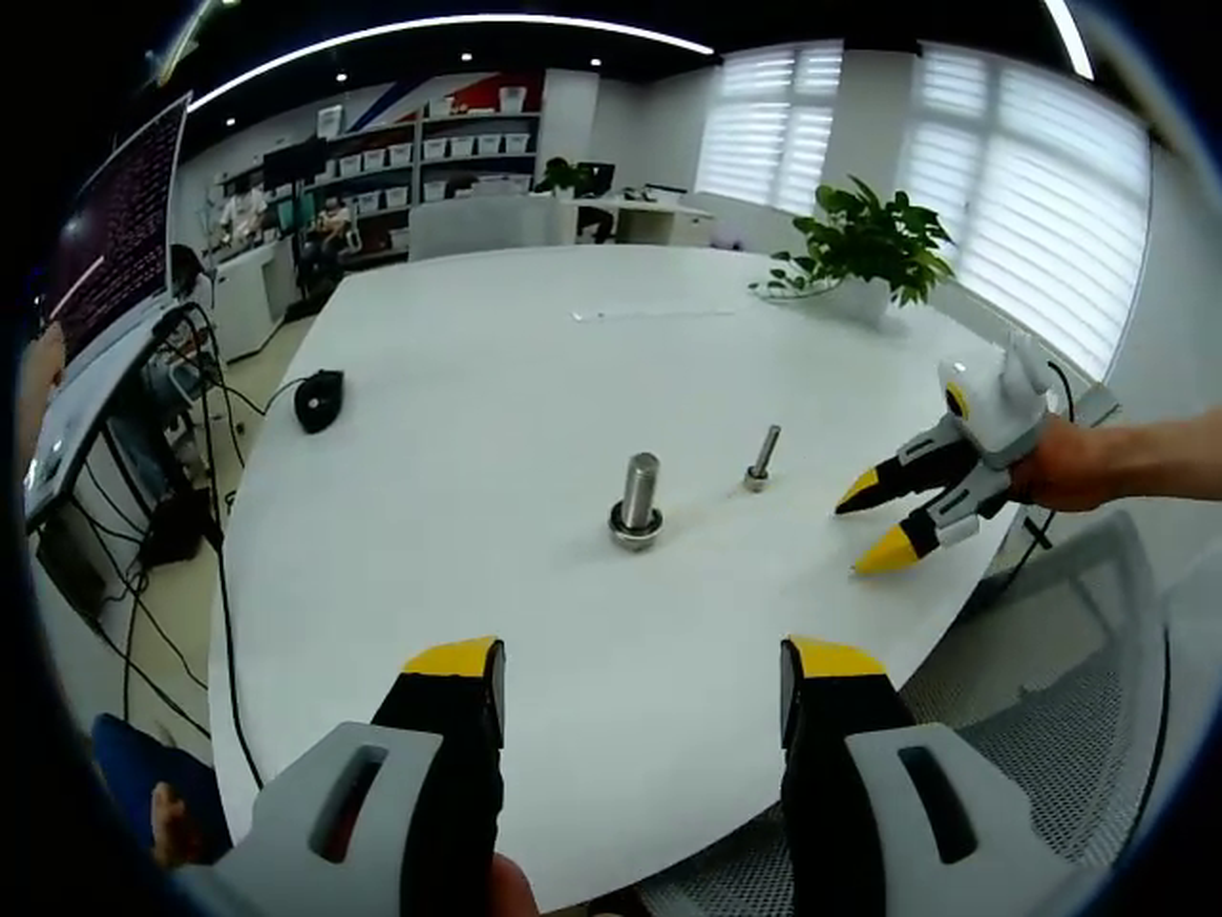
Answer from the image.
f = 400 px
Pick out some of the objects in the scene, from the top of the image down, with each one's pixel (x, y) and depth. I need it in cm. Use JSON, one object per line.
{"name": "white storage bin", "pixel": [487, 144], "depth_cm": 247.4}
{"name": "white storage bin", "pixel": [463, 146], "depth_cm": 236.8}
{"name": "black monitor", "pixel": [602, 174], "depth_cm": 242.0}
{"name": "green potted plant", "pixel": [886, 253], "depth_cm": 72.4}
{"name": "black computer mouse", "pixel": [317, 400], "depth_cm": 31.2}
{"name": "large metal bolt", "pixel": [634, 522], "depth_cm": 27.1}

